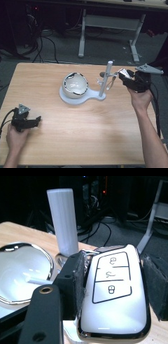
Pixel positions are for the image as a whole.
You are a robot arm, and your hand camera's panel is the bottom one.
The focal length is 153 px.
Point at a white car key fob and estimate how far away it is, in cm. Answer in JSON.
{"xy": [112, 296], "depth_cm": 8.8}
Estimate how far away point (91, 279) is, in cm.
10.0
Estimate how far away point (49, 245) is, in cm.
50.3
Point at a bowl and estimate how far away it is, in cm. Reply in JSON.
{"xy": [16, 272], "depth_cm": 33.3}
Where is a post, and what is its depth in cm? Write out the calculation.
Location: (62, 221)
Opposite edges: (53, 223), (75, 221)
Span in pixels = sqrt((75 - 53)^2 + (223 - 221)^2) = 22 px
True span ≈ 1.9 cm
Depth = focal length * true span / span in pixels = 153 * 1.9 / 22 = 13.2 cm
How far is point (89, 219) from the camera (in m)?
1.75
